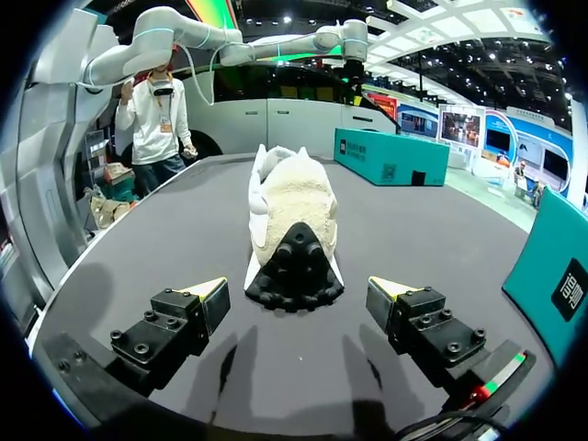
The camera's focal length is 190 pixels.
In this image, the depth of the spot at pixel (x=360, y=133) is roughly 0.541 metres.
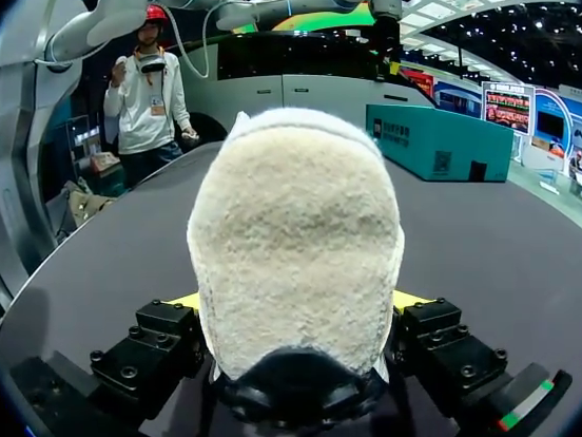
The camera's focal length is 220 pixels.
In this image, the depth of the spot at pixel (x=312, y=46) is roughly 2.033 metres.
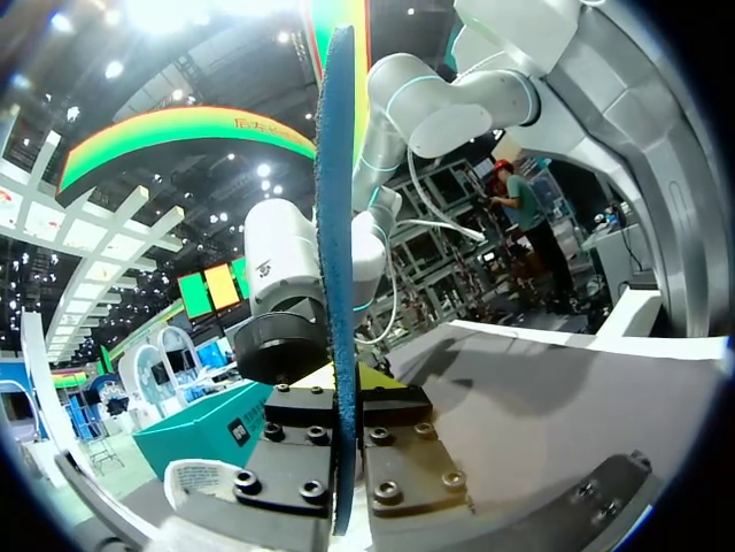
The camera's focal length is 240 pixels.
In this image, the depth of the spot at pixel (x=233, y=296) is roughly 6.778 metres.
